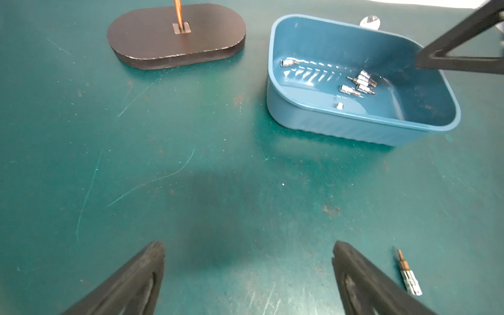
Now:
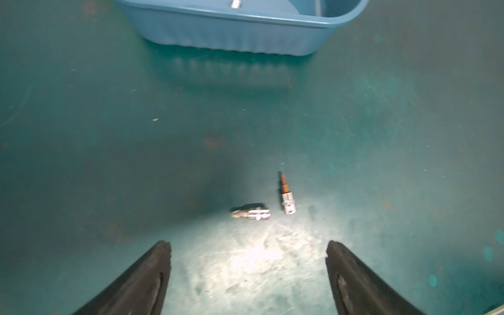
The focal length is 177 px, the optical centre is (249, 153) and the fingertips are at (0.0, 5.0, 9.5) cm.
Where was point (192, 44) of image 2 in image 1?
[314, 131]
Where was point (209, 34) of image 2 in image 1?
[333, 126]
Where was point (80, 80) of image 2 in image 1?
[229, 147]
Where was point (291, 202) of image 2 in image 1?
[414, 282]
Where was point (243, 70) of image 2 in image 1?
[346, 152]
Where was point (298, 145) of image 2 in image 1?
[404, 223]
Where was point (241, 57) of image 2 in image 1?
[344, 142]
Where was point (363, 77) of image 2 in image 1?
[447, 168]
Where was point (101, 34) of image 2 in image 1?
[244, 117]
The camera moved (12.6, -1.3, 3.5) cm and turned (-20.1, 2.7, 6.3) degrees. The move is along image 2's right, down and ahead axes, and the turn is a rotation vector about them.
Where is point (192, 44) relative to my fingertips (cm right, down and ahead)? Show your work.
Same point in image 1: (314, 131)
Lens distortion: small
Corrected for the turn = (314, 131) rotated by (20.1, -2.7, -6.3) degrees = (305, 55)
Disparity in x = 305 - 192 = 113 px
Pixels from centre = 305 - 249 = 56 px
Depth = (focal length * move right - pixels from centre * move ahead) / disparity = (177 * 12.6 - 56 * 3.5) / 113 = (2230.2 - 196) / 113 = 2034.2 / 113 = 18.0 cm
Right of the camera ≈ -5.9 cm
Down from the camera ≈ -10.4 cm
Offset = (right, down, depth) - fingertips = (-5.9, -10.4, 18.0) - (0.0, 5.0, 9.5) = (-5.9, -15.4, 8.5) cm
Between the fingers? no
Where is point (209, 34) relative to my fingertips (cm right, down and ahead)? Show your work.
Same point in image 1: (333, 126)
Lens distortion: small
Corrected for the turn = (333, 126) rotated by (20.1, -2.7, -6.3) degrees = (326, 47)
Disparity in x = 326 - 209 = 117 px
Pixels from centre = 326 - 249 = 77 px
Depth = (focal length * move right - pixels from centre * move ahead) / disparity = (177 * 12.6 - 77 * 3.5) / 117 = (2230.2 - 269.5) / 117 = 1960.7 / 117 = 16.8 cm
Right of the camera ≈ -3.9 cm
Down from the camera ≈ -10.6 cm
Offset = (right, down, depth) - fingertips = (-3.9, -10.6, 16.8) - (0.0, 5.0, 9.5) = (-3.9, -15.6, 7.3) cm
Between the fingers? no
